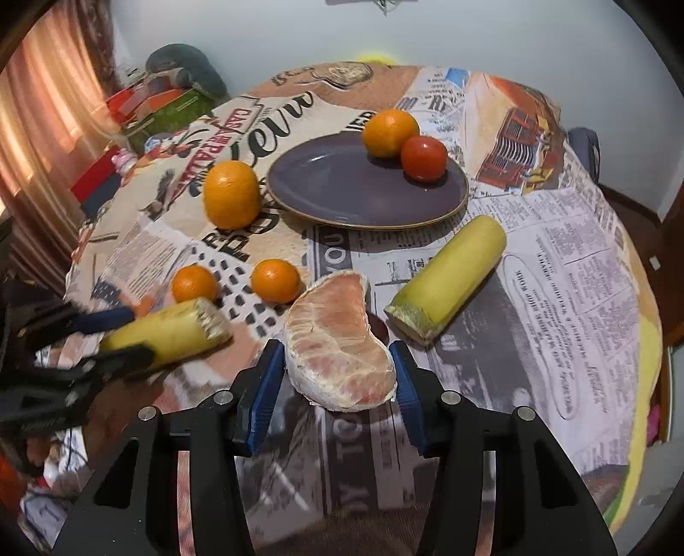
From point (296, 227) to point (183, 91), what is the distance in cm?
157.2

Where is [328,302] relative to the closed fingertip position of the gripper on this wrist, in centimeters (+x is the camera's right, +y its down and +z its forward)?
(-0.4, -2.7, 0.7)

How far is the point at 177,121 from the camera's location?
41.71 inches

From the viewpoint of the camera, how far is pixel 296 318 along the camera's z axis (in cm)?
12.8

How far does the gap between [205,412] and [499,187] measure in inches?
11.59

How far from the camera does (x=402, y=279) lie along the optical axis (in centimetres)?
17.9

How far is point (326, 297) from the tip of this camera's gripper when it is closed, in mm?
31

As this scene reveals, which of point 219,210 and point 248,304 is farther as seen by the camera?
point 219,210

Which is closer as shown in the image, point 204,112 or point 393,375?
point 393,375

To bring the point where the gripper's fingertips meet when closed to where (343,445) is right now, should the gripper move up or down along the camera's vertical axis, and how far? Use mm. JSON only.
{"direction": "down", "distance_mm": 50}

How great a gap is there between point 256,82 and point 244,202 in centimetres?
144.8

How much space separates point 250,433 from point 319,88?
0.512 metres

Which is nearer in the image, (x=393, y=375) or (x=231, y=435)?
(x=231, y=435)

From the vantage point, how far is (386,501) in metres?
0.102

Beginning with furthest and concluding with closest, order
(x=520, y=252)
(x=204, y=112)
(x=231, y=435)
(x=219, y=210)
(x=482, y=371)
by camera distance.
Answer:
(x=204, y=112) → (x=219, y=210) → (x=520, y=252) → (x=482, y=371) → (x=231, y=435)

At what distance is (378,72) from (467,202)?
1.424ft

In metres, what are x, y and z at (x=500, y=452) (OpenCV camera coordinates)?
(0.053, 0.054, 0.059)

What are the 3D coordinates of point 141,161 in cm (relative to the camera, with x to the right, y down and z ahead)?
(-32.8, -20.8, 32.4)

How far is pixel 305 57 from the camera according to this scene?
0.968m

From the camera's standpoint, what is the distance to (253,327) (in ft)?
0.564

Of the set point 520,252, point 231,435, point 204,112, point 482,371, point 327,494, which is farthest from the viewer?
point 204,112

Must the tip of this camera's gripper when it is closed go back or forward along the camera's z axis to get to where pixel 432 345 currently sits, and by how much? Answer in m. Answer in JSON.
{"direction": "forward", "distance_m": 0.024}

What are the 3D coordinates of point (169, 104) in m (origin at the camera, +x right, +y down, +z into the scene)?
(-0.894, -0.965, 0.976)

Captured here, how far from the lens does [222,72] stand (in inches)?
42.28

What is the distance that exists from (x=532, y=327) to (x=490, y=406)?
64 mm

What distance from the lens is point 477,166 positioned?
246mm

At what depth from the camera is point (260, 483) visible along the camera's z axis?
10.7 cm
